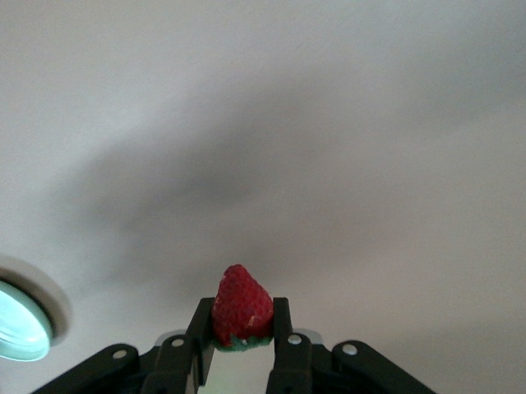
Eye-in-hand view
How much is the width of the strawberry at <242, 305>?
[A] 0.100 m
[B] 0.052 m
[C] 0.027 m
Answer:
[C]
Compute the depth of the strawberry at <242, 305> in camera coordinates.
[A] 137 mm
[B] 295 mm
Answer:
[A]
